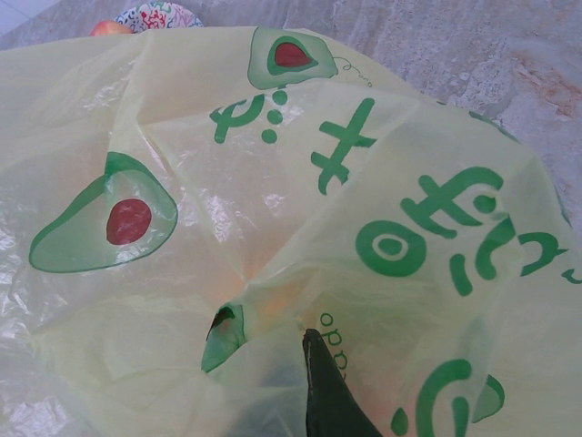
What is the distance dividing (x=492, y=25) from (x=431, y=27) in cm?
4.0

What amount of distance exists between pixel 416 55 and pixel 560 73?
0.303ft

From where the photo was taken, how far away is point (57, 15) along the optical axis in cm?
49.9

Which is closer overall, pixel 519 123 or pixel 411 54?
pixel 519 123

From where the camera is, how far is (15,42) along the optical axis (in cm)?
54.0

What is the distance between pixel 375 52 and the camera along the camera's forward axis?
276mm

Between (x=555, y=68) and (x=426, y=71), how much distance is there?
78mm

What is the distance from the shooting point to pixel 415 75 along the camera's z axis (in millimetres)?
260

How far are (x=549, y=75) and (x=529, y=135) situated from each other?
4.0 cm

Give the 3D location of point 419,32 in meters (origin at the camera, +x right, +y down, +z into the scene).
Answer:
(0.094, -0.139, 0.264)

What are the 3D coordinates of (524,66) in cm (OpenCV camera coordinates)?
(15.0, -10.0, 22.9)

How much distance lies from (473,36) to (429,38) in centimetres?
2.9

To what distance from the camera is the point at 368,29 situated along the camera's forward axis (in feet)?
0.926

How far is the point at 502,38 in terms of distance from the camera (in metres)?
0.238

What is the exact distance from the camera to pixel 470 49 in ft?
0.806

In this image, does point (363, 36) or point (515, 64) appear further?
point (363, 36)

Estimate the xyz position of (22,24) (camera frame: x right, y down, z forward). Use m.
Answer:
(-0.417, -0.298, 0.540)

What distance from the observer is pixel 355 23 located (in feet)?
0.947

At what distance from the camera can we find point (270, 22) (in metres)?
0.328
